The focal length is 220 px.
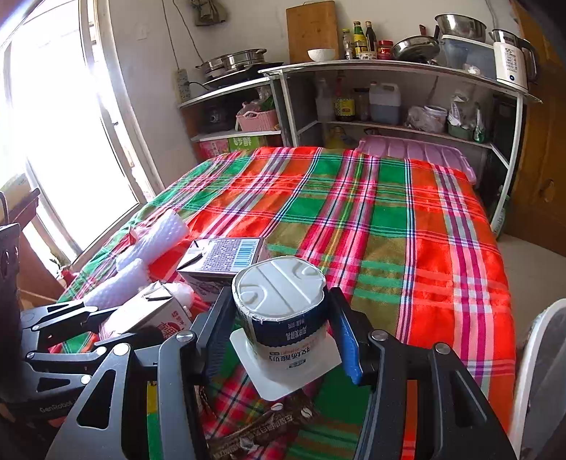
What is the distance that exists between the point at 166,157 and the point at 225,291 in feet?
4.477

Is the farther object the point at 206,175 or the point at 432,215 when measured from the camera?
the point at 206,175

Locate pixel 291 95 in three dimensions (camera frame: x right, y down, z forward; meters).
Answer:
(0.040, -0.608, 0.876)

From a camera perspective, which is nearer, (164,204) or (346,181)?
(346,181)

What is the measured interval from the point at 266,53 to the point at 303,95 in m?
0.491

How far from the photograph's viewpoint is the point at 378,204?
0.872 ft

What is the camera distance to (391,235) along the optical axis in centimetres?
22.0

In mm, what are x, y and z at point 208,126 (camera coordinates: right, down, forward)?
(-465, -655, 1247)

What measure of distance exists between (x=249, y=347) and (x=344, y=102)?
118.4 cm

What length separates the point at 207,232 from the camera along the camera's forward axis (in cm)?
28.3

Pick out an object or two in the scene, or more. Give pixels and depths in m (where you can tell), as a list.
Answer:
- upside-down white yogurt cup [285, 306]: 0.094 m
- brown snack wrapper [259, 429]: 0.097 m
- window [57, 139]

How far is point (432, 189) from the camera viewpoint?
267 millimetres

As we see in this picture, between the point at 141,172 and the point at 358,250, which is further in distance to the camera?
the point at 141,172

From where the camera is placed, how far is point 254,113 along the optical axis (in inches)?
37.38

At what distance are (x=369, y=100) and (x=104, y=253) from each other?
3.974ft

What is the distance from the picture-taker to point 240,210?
311mm

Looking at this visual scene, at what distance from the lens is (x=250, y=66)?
831 millimetres

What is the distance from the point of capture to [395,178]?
30.3 centimetres
